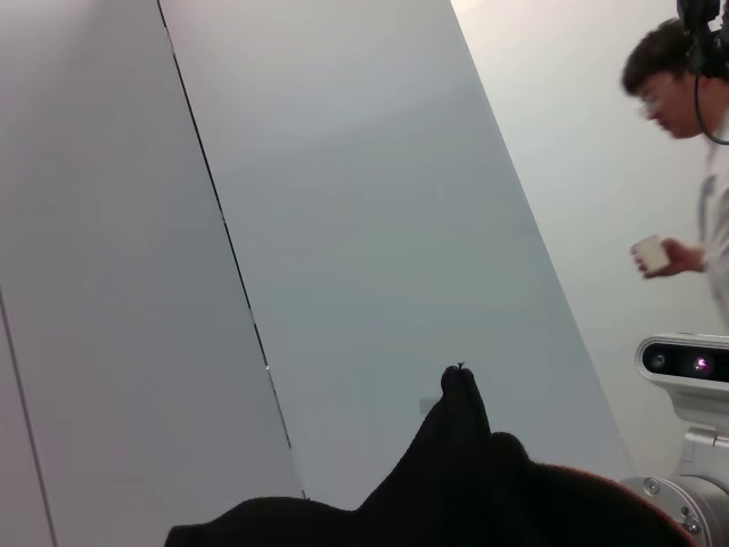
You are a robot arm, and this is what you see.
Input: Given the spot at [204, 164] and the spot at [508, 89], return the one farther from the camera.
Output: the spot at [508, 89]
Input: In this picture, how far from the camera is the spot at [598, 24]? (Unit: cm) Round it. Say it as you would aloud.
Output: two hundred thirty-six centimetres
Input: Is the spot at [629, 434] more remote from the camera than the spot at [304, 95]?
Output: yes
